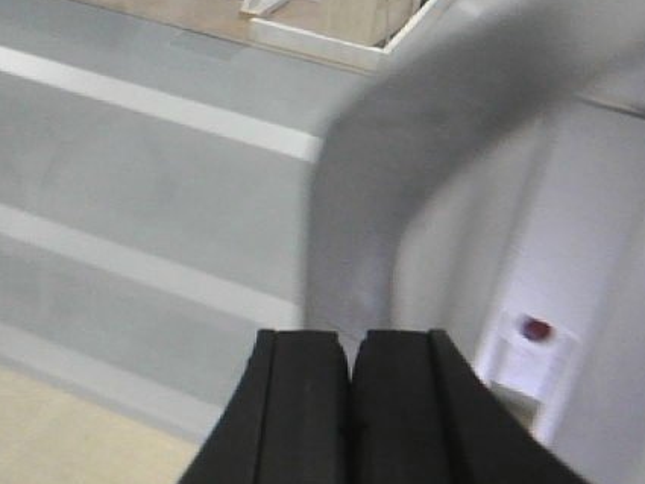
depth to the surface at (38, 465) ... 1179mm
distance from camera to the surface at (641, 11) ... 163mm
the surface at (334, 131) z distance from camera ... 185mm
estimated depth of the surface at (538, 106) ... 169mm
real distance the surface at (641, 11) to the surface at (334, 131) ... 75mm
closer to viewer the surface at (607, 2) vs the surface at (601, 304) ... the surface at (607, 2)
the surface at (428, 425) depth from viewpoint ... 97mm
